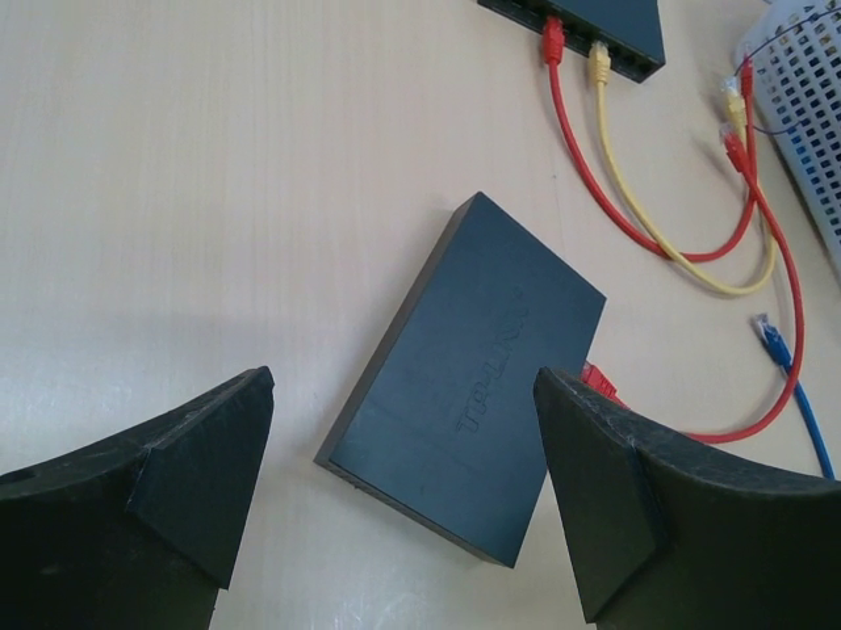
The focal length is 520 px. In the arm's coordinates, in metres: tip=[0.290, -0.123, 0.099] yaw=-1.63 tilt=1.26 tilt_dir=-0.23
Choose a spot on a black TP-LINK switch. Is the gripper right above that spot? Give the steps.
Black TP-LINK switch: pixel (436, 429)
Going straight down, the gripper lands at: (319, 418)
Error right in the image ≈ 0.046 m
Error up in the image ≈ -0.005 m
Image right, in the arm's axes = (cos(yaw), sin(yaw)) = (cos(-1.63), sin(-1.63)) = (-0.059, -0.998)
Image up, in the arm's axes = (-sin(yaw), cos(yaw)) = (0.998, -0.059)
Move = error right * image right + error up * image up = 0.046 * (-0.059, -0.998) + (-0.005) * (0.998, -0.059) = (-0.008, -0.046) m
New position = tip + move = (0.290, -0.123) + (-0.008, -0.046) = (0.282, -0.169) m
Distance to move = sqrt((-0.008)^2 + (-0.046)^2) = 0.047 m
Lined up (within 0.02 m)? 0.047 >= 0.02, so no
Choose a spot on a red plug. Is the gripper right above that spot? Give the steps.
Red plug: pixel (553, 32)
Going straight down, the gripper lands at: (319, 418)
Error right in the image ≈ 0.139 m
Error up in the image ≈ 0.266 m
Image right, in the arm's axes = (cos(yaw), sin(yaw)) = (cos(-1.63), sin(-1.63)) = (-0.059, -0.998)
Image up, in the arm's axes = (-sin(yaw), cos(yaw)) = (0.998, -0.059)
Move = error right * image right + error up * image up = 0.139 * (-0.059, -0.998) + 0.266 * (0.998, -0.059) = (0.257, -0.154) m
New position = tip + move = (0.290, -0.123) + (0.257, -0.154) = (0.547, -0.277) m
Distance to move = sqrt(0.257^2 + (-0.154)^2) = 0.300 m
Lined up (within 0.02 m)? 0.300 >= 0.02, so no
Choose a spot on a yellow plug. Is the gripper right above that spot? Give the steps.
Yellow plug: pixel (599, 55)
Going straight down, the gripper lands at: (319, 418)
Error right in the image ≈ 0.180 m
Error up in the image ≈ 0.263 m
Image right, in the arm's axes = (cos(yaw), sin(yaw)) = (cos(-1.63), sin(-1.63)) = (-0.059, -0.998)
Image up, in the arm's axes = (-sin(yaw), cos(yaw)) = (0.998, -0.059)
Move = error right * image right + error up * image up = 0.180 * (-0.059, -0.998) + 0.263 * (0.998, -0.059) = (0.252, -0.195) m
New position = tip + move = (0.290, -0.123) + (0.252, -0.195) = (0.542, -0.318) m
Distance to move = sqrt(0.252^2 + (-0.195)^2) = 0.319 m
Lined up (within 0.02 m)? 0.319 >= 0.02, so no
